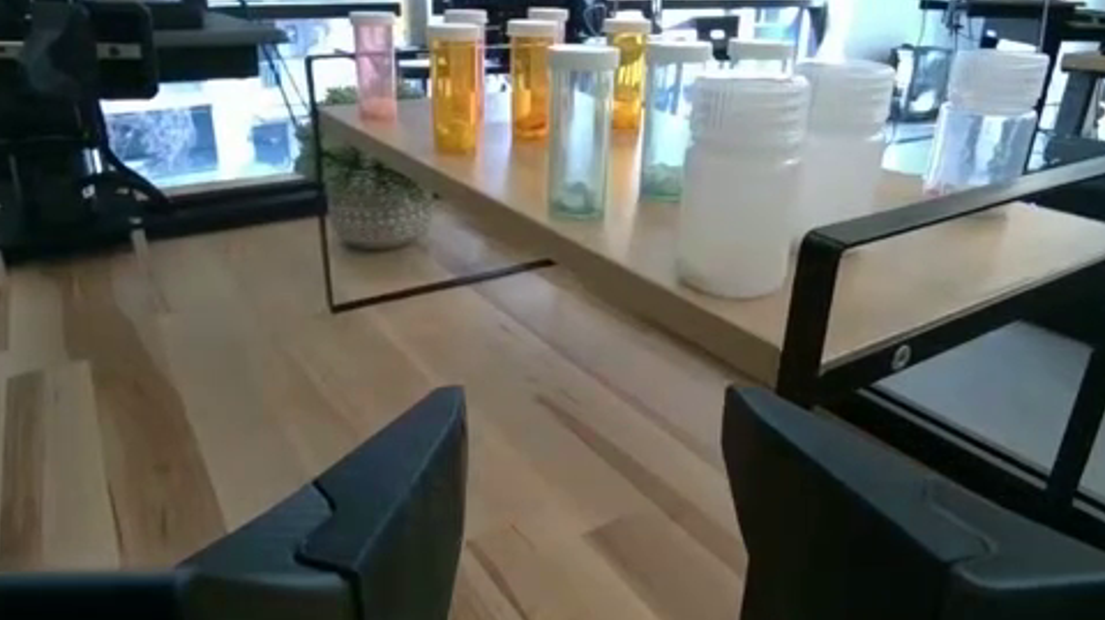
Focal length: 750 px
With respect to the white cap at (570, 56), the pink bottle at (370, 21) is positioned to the left in the frame.
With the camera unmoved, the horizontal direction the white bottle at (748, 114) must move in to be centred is left.
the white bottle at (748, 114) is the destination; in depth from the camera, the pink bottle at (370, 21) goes closer
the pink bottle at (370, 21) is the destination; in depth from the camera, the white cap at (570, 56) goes farther
